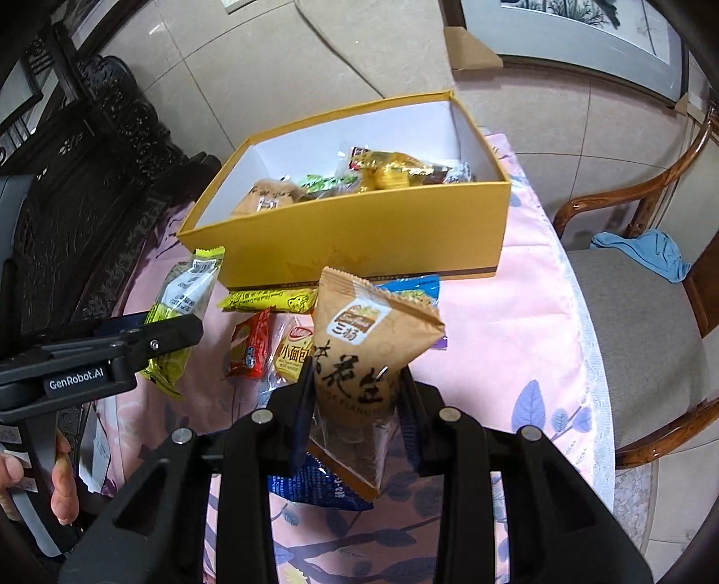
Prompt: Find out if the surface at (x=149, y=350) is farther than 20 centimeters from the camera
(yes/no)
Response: No.

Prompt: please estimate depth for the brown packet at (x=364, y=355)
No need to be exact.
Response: About 10 centimeters.

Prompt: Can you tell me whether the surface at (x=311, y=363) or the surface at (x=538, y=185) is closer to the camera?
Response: The surface at (x=311, y=363).

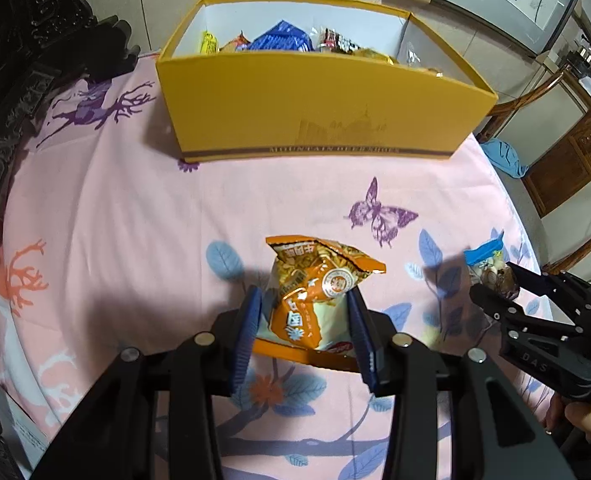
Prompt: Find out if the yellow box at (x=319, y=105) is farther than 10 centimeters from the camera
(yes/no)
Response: Yes.

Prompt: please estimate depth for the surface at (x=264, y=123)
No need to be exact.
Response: About 20 centimeters.

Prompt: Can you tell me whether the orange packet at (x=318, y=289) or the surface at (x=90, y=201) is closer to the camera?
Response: The orange packet at (x=318, y=289).

